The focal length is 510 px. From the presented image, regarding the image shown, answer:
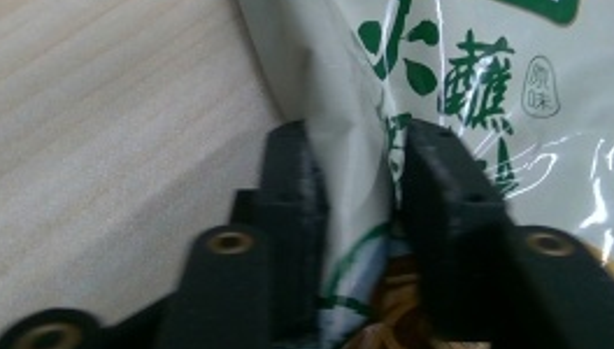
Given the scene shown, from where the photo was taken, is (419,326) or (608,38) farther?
(608,38)

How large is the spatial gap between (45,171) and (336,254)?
7.2 cm

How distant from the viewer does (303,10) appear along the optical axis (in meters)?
0.10

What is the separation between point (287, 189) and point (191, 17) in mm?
71

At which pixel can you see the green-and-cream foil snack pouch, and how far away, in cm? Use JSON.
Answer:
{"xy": [473, 63], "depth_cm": 9.9}

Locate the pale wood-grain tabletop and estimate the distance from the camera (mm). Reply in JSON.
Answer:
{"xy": [17, 38], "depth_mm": 123}

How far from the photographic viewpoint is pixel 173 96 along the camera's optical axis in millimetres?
122

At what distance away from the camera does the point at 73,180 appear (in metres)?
0.12

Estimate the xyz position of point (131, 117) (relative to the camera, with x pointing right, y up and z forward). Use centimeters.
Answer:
(-4.2, 1.4, 11.9)

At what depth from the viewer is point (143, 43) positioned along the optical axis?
4.91 inches

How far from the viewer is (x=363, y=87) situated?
0.308ft

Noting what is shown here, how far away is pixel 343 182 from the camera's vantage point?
86 mm

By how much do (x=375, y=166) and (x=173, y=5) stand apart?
0.07 m

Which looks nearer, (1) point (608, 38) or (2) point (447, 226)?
(2) point (447, 226)

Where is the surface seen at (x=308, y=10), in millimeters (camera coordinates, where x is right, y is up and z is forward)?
(0, 32, 95)

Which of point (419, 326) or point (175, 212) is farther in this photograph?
point (175, 212)

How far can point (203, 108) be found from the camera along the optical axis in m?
0.12

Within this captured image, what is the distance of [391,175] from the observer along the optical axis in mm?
92
